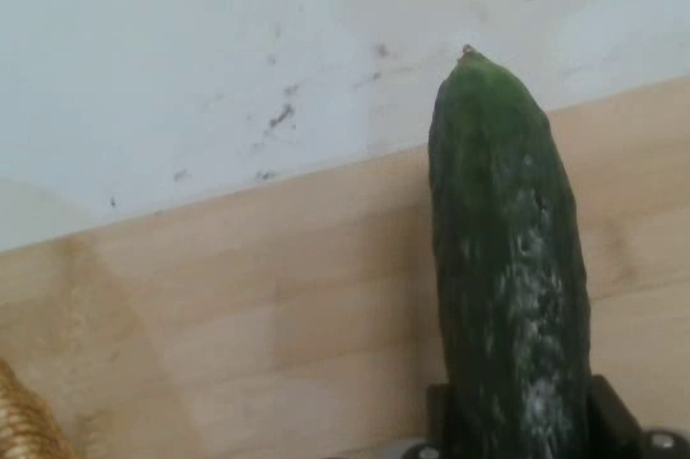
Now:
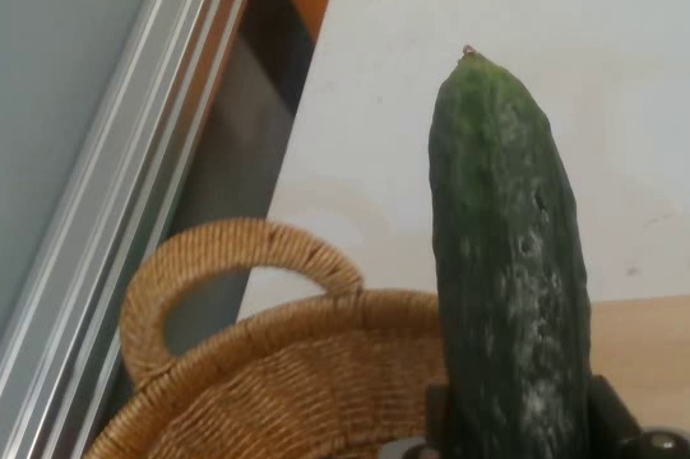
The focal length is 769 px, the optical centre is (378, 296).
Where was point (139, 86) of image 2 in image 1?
out of view
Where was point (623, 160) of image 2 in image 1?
[166, 47]
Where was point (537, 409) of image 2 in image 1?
moved
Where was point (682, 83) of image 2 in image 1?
out of view
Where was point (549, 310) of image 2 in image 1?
moved
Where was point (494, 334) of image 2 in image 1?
moved
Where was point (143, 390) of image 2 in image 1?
out of view
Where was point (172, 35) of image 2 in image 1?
out of view
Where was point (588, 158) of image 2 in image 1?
[127, 51]
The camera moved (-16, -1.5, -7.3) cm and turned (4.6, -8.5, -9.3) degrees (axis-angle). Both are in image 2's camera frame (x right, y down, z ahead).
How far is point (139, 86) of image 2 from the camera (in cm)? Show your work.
Match in image 1: out of view, so can't triangulate
Depth ≈ 56.5 cm
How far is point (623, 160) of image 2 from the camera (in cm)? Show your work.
Match in image 1: (166, 47)
Lens distortion: small
Without the rotation = (166, 47) rotated by (-4.6, 8.5, 9.3) degrees = (323, 98)
Shift in x = 323 − 623 = -300 px
Pixels from centre = 323 − 378 = -55 px
Depth = (focal length × move right − pixels from centre × move ahead) / shift = (769 × (-16) − (-55) × (-7.3)) / (-300) = (-12304 − 401.5) / (-300) = -12705.5 / (-300) = 42.4 cm
